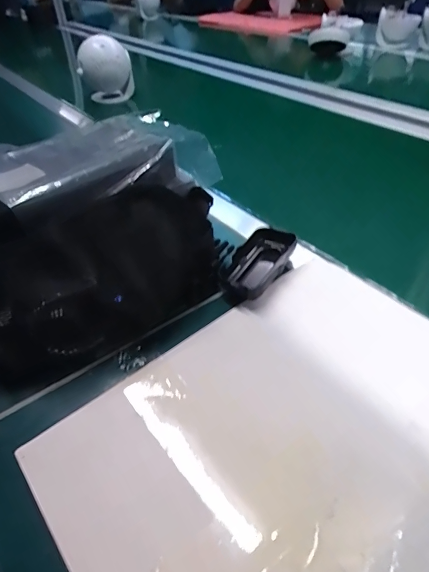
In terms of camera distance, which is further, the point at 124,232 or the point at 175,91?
the point at 175,91

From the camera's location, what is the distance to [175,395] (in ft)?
1.086

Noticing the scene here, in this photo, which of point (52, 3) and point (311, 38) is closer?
point (311, 38)

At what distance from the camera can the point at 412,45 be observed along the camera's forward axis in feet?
3.741

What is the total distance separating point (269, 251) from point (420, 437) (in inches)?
9.76

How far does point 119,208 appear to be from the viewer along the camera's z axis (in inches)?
16.04

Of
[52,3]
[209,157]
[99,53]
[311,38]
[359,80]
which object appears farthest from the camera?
[52,3]

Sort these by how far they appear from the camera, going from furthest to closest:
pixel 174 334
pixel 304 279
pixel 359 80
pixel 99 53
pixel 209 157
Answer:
pixel 359 80 > pixel 99 53 > pixel 209 157 > pixel 304 279 > pixel 174 334

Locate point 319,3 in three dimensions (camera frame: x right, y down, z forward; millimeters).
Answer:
(393, -1059, 1472)

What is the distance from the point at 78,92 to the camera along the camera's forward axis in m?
1.477

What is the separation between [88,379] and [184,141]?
295mm

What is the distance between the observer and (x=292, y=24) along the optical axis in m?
1.509

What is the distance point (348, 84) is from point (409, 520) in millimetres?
1257

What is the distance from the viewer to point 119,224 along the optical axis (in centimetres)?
40.4

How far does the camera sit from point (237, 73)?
105.7cm

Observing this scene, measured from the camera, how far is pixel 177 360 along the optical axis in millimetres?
355

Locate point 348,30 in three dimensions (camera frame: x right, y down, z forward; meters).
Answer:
(0.367, -0.698, 1.073)

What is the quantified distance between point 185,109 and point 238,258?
827 mm

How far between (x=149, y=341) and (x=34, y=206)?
0.175m

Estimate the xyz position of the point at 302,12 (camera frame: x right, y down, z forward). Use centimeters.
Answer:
(33.4, -104.5, 149.9)

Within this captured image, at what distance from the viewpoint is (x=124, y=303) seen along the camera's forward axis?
0.376 metres

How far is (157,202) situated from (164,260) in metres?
0.072
